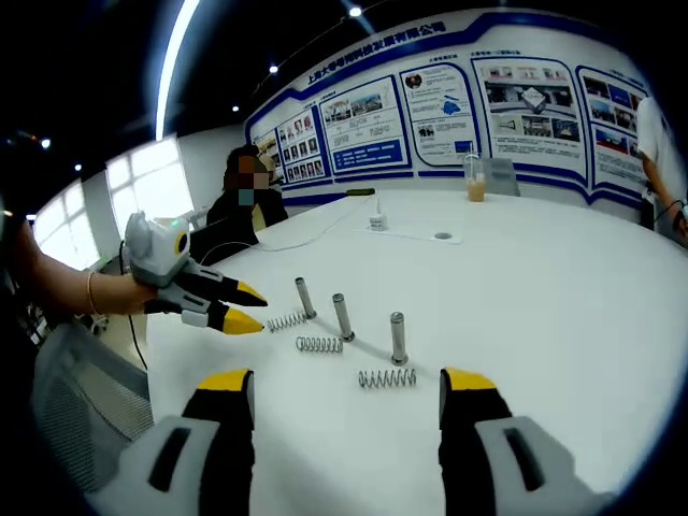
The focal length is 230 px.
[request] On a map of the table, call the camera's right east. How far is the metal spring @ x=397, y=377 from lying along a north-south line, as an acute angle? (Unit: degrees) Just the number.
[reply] 77
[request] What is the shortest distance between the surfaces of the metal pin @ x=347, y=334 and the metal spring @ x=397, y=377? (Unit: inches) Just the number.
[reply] 2
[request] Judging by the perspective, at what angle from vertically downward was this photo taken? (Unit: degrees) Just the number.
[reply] 67
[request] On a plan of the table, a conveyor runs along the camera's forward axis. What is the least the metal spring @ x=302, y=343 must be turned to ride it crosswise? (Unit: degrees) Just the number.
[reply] 10
